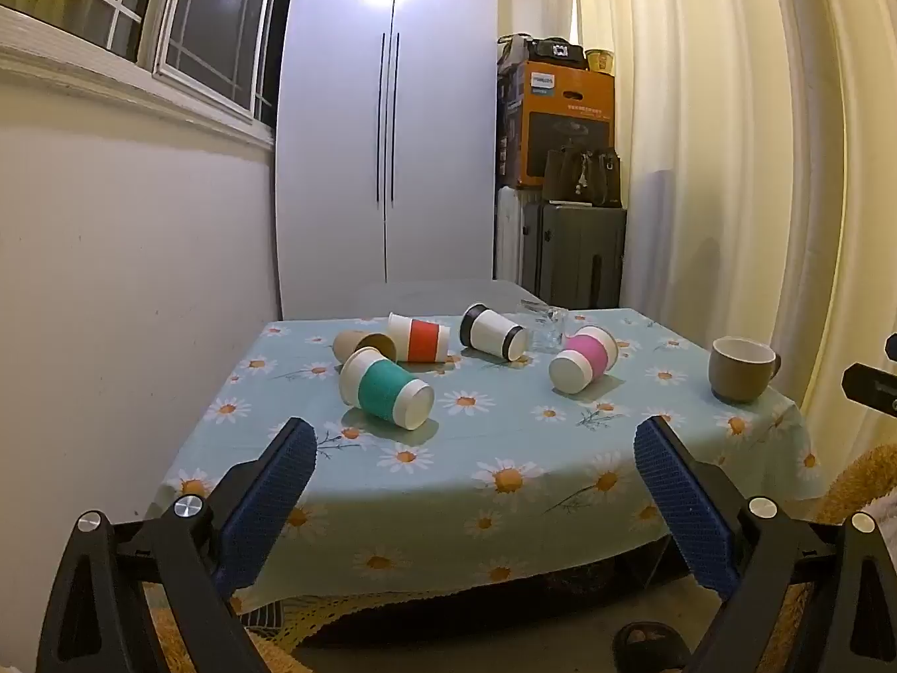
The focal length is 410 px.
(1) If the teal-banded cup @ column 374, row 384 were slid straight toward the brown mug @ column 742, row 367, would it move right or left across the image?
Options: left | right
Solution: right
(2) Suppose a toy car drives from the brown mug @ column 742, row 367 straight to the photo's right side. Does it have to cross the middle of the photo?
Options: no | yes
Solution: no
